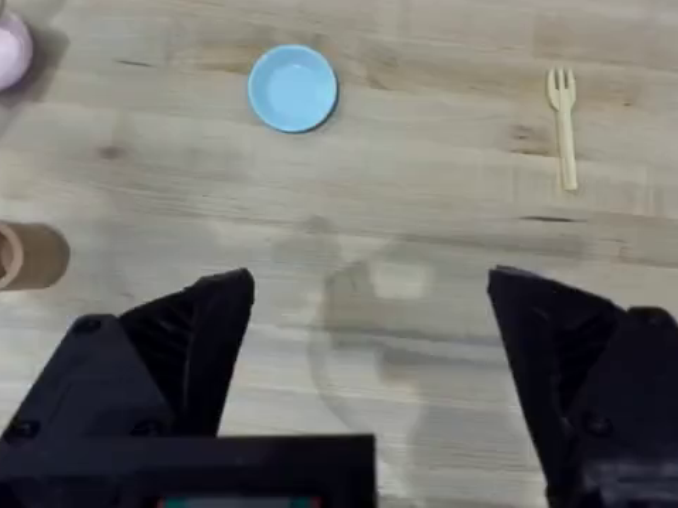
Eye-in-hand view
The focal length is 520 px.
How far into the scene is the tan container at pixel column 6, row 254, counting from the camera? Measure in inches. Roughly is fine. 18 in from the camera.
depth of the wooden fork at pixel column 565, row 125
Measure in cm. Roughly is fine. Looks like 46 cm.
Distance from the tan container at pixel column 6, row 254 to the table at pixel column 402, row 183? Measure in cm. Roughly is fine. My estimate is 35 cm.
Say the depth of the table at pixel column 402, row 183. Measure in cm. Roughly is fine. That's 47 cm.
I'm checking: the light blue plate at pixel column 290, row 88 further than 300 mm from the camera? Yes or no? yes
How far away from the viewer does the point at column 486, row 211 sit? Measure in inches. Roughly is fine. The depth is 18 in.
